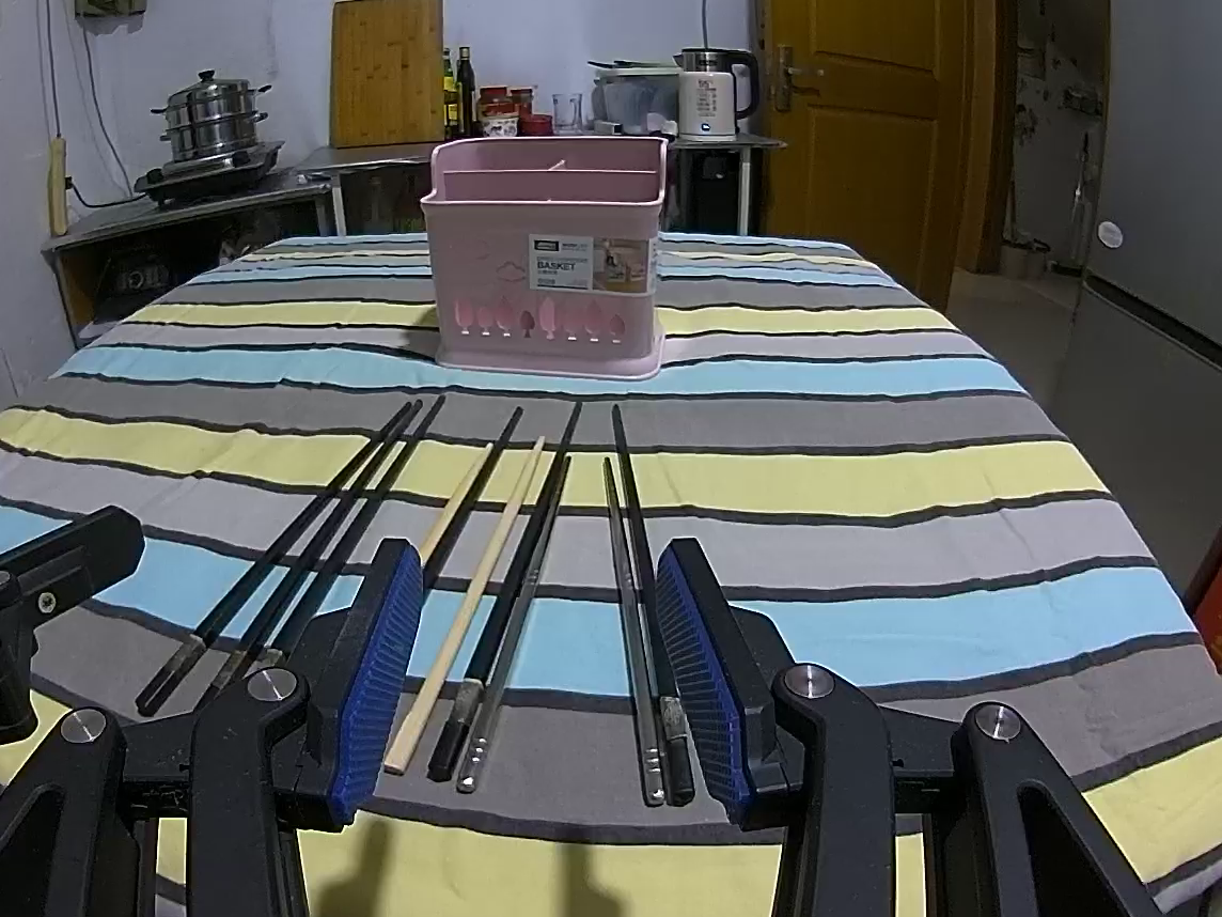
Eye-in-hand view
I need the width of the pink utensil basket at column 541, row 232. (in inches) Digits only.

5.4

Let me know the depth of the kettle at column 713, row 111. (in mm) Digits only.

1447

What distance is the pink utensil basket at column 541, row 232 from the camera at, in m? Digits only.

0.375

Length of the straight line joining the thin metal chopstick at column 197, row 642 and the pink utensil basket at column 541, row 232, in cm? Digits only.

28.0

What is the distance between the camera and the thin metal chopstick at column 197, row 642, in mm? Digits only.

218

